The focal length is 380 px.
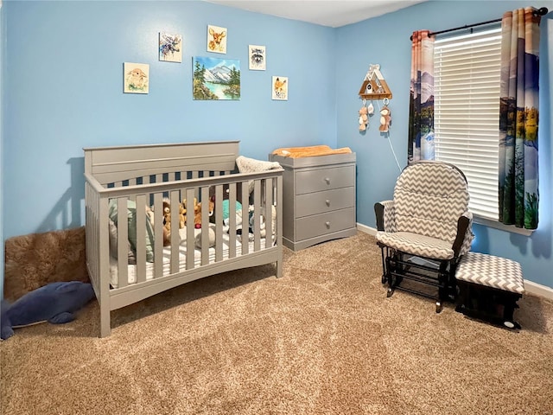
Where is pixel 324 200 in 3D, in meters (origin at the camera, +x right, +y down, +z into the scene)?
(0.45, -0.07, 3.62)

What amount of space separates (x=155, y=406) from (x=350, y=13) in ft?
11.5

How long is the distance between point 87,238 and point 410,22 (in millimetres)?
3174

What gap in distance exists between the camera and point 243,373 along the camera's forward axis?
1796 mm

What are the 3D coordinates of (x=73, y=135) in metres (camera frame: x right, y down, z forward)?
(-1.47, -0.52, 2.78)

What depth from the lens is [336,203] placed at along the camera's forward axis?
3.72 meters

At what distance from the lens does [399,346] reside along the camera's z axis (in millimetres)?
2008

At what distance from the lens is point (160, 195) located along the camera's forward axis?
223cm

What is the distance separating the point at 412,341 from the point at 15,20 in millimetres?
3125

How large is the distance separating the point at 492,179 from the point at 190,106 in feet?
8.06

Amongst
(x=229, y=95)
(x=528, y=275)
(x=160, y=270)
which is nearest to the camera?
(x=160, y=270)

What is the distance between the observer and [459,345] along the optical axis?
2018 millimetres

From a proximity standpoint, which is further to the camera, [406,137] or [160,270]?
[406,137]

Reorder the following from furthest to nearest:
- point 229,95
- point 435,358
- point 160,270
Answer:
point 229,95
point 160,270
point 435,358

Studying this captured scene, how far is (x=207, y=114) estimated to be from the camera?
133 inches

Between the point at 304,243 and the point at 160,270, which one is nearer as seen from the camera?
the point at 160,270

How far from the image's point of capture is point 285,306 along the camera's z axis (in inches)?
96.5

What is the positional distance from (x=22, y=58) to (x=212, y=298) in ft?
6.65

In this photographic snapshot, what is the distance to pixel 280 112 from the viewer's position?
12.6ft

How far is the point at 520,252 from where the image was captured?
2725mm

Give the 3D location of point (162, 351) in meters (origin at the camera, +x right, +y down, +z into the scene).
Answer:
(-0.59, 0.74, 1.97)

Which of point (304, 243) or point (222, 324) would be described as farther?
point (304, 243)

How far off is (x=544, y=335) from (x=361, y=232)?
209 centimetres
